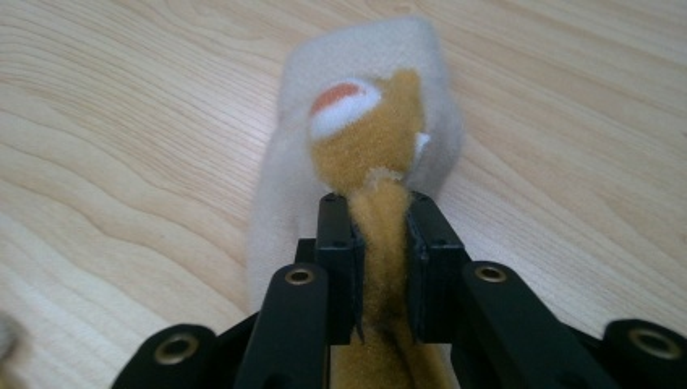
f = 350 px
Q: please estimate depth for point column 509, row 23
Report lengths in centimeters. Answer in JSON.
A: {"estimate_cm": 20.3}
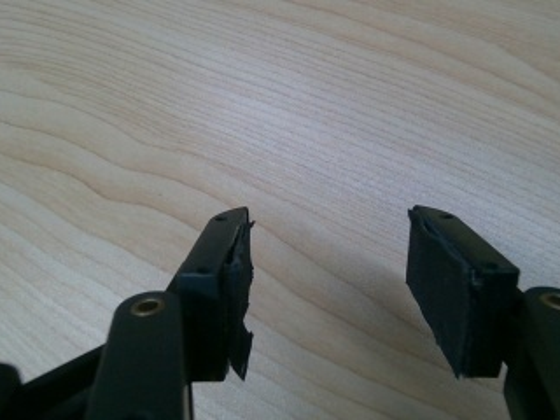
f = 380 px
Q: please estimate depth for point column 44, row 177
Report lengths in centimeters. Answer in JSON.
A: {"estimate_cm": 16.9}
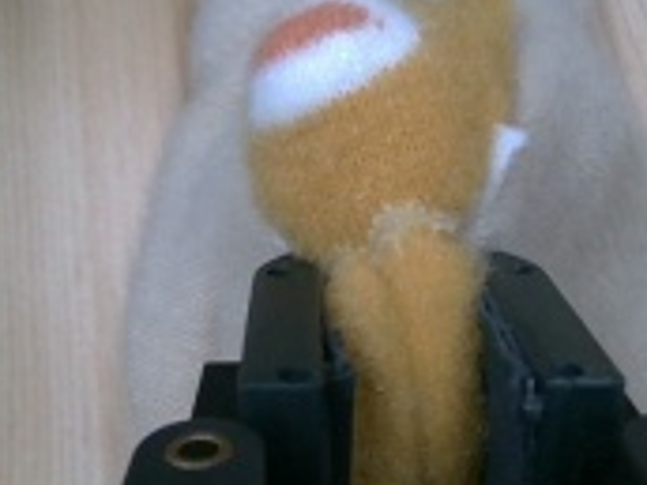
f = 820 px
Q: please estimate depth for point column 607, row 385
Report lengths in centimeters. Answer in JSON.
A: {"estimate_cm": 7.2}
